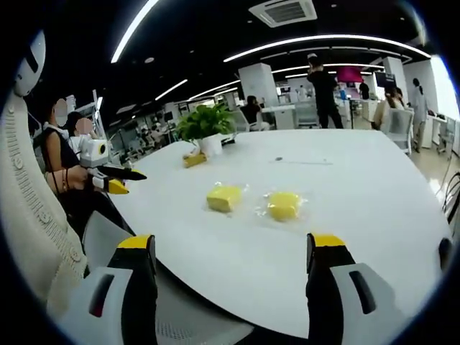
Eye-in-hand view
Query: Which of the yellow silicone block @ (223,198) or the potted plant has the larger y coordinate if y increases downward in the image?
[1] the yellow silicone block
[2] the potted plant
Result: 1
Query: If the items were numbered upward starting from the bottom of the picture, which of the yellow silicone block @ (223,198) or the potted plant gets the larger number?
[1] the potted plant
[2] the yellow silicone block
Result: 1
